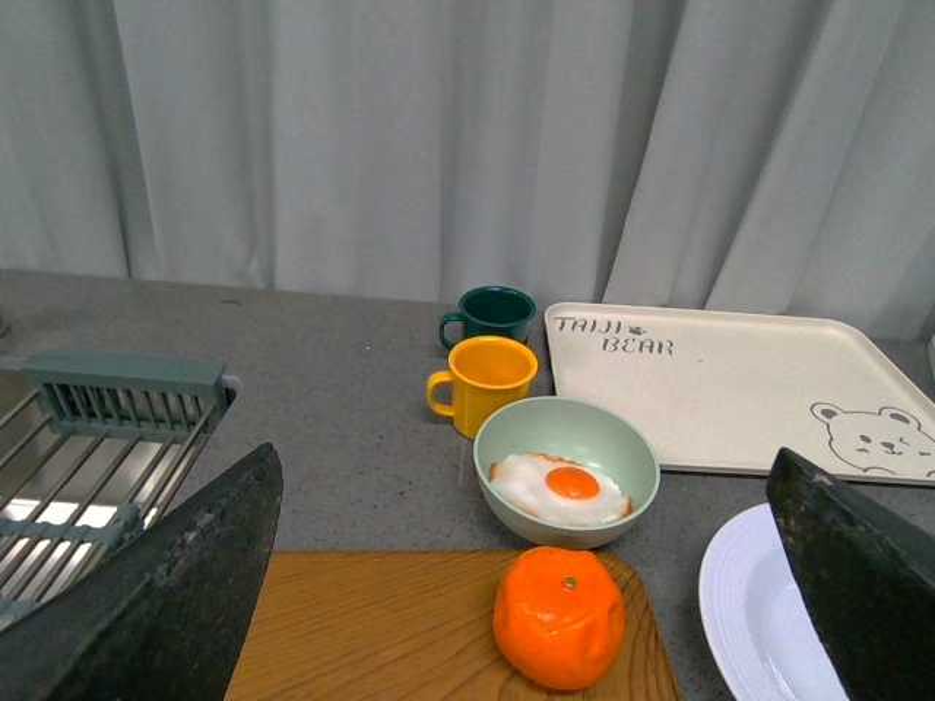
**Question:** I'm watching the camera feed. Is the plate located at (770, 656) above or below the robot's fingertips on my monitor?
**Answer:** below

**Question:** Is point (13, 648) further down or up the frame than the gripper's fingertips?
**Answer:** down

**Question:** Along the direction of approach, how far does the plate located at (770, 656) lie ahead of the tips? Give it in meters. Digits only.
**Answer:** 0.133

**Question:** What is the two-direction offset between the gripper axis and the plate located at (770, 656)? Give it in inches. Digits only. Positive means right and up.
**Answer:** [6.8, -10.4]

